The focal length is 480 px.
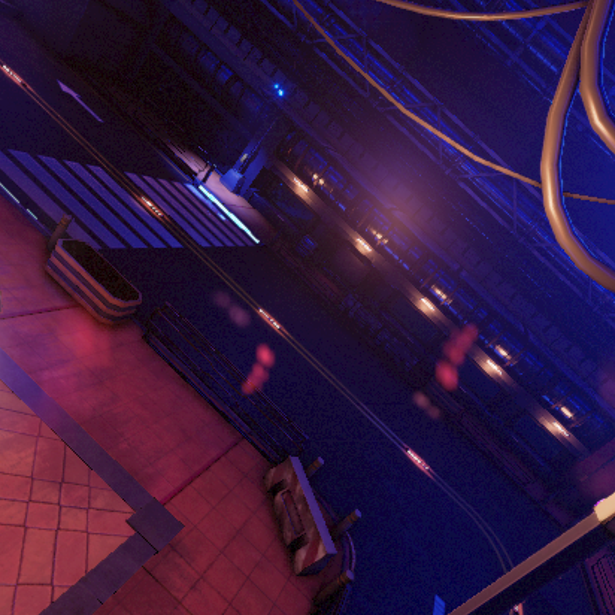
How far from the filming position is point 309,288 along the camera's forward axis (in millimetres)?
25182

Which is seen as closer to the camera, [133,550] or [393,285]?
[133,550]

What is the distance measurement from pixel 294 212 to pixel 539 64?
50.5 ft

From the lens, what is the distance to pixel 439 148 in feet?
79.8

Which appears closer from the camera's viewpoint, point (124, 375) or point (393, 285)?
point (124, 375)

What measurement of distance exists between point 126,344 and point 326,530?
21.5 ft

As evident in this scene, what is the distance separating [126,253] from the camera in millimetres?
15983

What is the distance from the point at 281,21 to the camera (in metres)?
28.7

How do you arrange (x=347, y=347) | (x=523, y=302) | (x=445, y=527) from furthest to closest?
(x=523, y=302) > (x=347, y=347) > (x=445, y=527)

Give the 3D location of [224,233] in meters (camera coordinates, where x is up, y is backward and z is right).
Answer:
(3.30, -23.49, -3.79)

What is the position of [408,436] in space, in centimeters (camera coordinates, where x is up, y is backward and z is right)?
(-539, -1894, 420)

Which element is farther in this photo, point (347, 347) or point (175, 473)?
point (347, 347)

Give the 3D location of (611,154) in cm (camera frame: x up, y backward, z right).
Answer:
(807, -2563, 1639)

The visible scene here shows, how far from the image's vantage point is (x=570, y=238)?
16.7ft

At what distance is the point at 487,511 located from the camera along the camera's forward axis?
18222 mm

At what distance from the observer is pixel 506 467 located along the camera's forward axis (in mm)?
23204

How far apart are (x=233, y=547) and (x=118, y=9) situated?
28847 millimetres

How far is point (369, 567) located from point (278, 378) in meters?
6.70

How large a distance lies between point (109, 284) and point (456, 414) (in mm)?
18078

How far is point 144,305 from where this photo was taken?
14.2m

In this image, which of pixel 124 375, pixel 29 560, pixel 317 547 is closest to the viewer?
pixel 29 560

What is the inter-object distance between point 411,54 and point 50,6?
22138 mm

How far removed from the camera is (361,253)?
27944 mm
